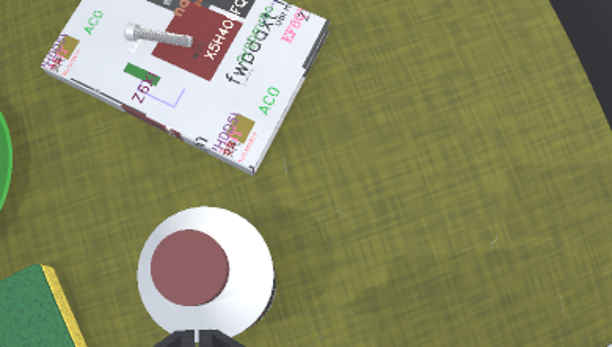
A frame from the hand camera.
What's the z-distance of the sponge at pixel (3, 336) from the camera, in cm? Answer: 33.0
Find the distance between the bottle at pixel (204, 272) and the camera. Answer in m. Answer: 0.222
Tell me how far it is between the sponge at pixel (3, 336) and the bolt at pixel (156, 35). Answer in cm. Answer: 22.4
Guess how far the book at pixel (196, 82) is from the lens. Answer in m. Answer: 0.383
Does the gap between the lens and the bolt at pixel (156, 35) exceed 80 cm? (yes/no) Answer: No.
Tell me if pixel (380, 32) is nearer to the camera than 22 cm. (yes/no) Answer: No.
